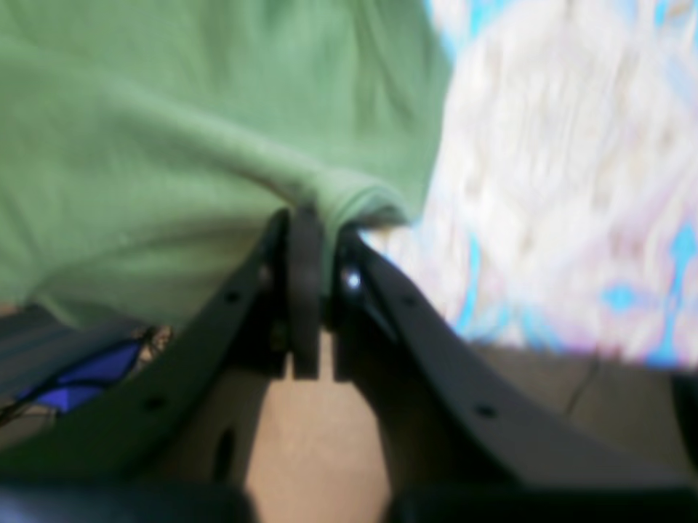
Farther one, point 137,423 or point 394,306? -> point 394,306
